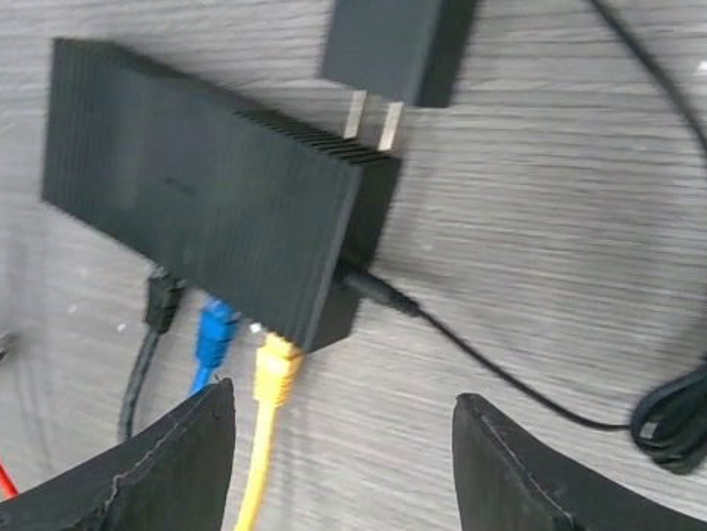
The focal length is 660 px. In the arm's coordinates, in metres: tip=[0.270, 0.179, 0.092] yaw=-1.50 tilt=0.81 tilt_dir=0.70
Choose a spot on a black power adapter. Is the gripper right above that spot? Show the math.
Black power adapter: pixel (401, 29)
Spot straight below the gripper: (470, 325)
Offset right in the image ≈ -0.012 m
Offset up in the image ≈ 0.087 m
Image right, in the arm's axes = (cos(yaw), sin(yaw)) = (cos(-1.50), sin(-1.50)) = (0.071, -0.997)
Image up, in the arm's axes = (-sin(yaw), cos(yaw)) = (0.997, 0.071)
Move = offset right · image right + offset up · image up = -0.012 · (0.071, -0.997) + 0.087 · (0.997, 0.071) = (0.086, 0.018) m
New position = tip + move = (0.270, 0.179) + (0.086, 0.018) = (0.356, 0.197) m
Length of the move = √(0.086² + 0.018²) = 0.088 m
Lined up (within 0.02 m)? 0.088 ≥ 0.02, so no
